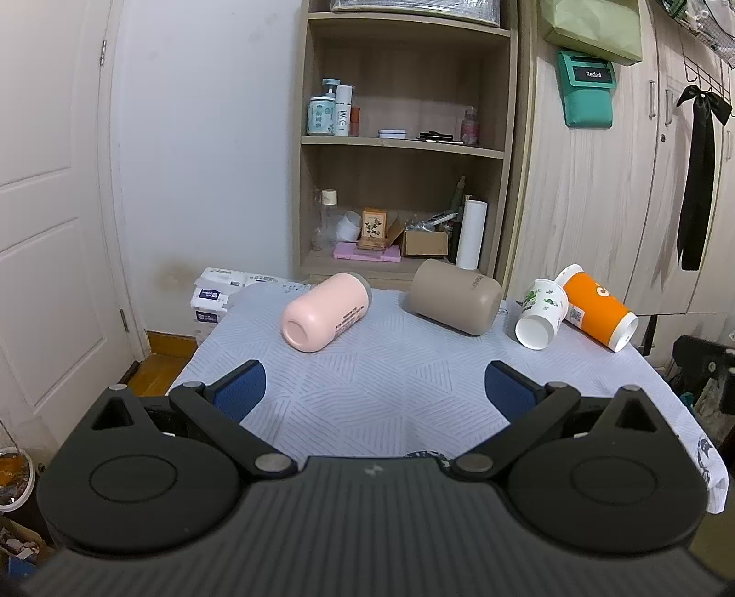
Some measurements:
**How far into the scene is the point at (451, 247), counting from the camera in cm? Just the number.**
90.8

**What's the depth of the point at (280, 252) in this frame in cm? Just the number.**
119.1

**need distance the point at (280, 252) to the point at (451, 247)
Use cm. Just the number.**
60.9

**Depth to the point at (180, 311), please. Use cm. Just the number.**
133.0

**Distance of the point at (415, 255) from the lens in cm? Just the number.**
91.6

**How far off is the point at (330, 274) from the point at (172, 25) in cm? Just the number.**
114.7

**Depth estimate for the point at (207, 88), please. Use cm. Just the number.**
93.6

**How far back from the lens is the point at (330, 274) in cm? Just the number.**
81.8

